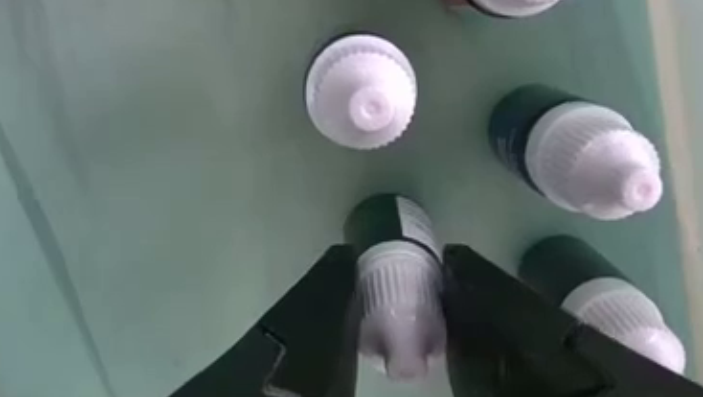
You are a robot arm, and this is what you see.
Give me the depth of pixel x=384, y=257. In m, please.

0.103 m or so.

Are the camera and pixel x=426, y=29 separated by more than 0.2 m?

no

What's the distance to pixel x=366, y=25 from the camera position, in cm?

I'd say 12.6 cm.

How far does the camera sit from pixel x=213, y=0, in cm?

12.3 cm, roughly.

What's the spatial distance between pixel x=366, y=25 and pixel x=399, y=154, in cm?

Somewhere around 2.8 cm.

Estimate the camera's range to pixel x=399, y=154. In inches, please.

It's about 5.3 in away.

